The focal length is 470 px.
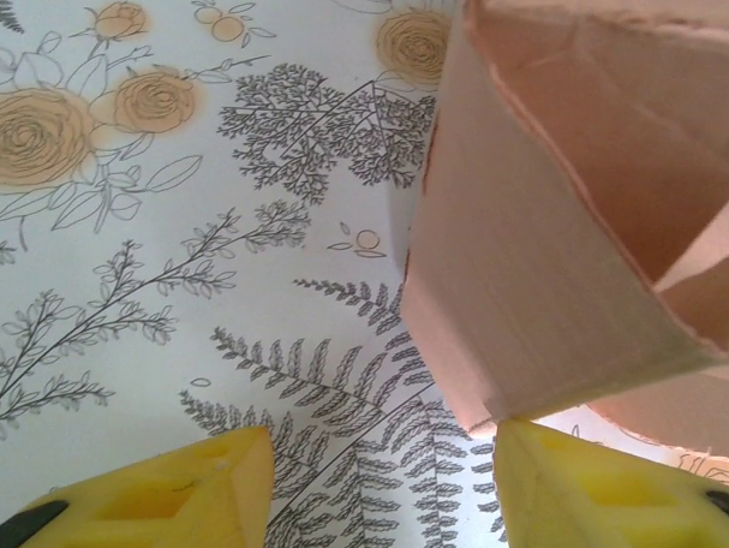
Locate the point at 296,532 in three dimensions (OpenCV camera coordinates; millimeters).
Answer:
(-18, 69, 125)

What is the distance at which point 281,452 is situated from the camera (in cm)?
13.1

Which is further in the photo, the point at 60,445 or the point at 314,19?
the point at 314,19

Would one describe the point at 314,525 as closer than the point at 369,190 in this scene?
Yes

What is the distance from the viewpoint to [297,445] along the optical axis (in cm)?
13.3

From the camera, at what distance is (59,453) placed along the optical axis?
12.5 centimetres

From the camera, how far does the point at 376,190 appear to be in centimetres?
16.5

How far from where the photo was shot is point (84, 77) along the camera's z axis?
6.55 inches

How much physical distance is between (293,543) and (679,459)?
0.12m

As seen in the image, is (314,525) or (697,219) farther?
(314,525)

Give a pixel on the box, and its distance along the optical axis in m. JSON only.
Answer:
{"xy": [551, 251], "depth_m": 0.064}

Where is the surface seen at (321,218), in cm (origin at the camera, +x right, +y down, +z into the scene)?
(-1.4, -1.9, 15.9)

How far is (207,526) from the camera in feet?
0.20

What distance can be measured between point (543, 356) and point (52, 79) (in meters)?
0.18

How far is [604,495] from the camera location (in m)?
0.07

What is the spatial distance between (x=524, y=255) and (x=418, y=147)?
11.3 centimetres

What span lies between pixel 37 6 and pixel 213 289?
13.0 cm

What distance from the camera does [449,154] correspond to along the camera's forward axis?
0.07m
